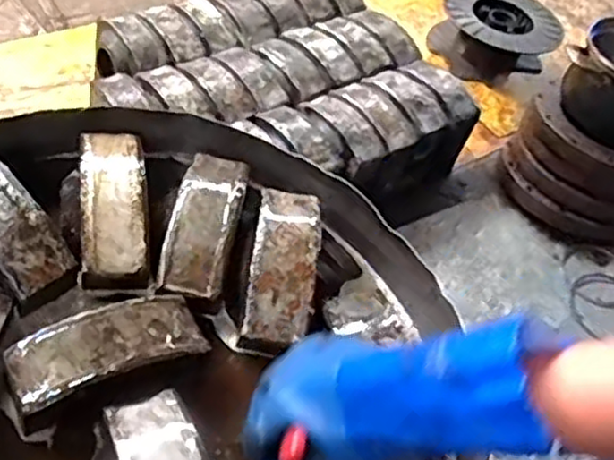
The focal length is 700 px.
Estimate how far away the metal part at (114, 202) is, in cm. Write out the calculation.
Edge pixels: (111, 133), (116, 289)
True size: about 15.0 cm
Apparent size = sqrt((116 - 111)^2 + (289 - 133)^2) = 156 px
Distance from the camera = focal length * true size / apparent size = 700 * 15.0 / 156 = 67.3 cm
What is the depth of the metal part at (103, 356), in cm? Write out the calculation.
Edge pixels: (8, 381), (191, 314)
True size: about 15.9 cm
Apparent size = sqrt((191 - 8)^2 + (381 - 314)^2) = 195 px
Distance from the camera = focal length * true size / apparent size = 700 * 15.9 / 195 = 57.1 cm
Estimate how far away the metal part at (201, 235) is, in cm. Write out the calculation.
Edge pixels: (219, 158), (185, 296)
True size: about 13.4 cm
Apparent size = sqrt((219 - 185)^2 + (296 - 158)^2) = 142 px
Distance from the camera = focal length * true size / apparent size = 700 * 13.4 / 142 = 66.1 cm
